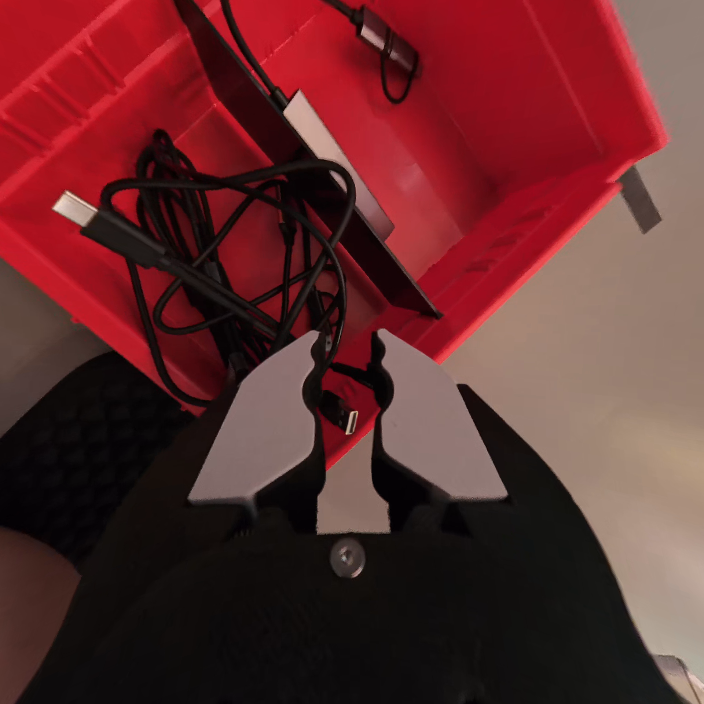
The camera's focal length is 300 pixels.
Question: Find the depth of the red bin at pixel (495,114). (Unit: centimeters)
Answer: 20.4 centimeters

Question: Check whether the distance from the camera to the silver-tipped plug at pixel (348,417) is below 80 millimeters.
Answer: nope

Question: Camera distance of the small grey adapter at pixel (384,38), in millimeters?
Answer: 190 millimeters

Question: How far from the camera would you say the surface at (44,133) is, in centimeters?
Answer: 13.8 centimeters

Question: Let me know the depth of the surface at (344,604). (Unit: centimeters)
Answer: 4.5 centimeters

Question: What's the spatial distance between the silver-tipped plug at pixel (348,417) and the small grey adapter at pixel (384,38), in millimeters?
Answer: 239 millimeters

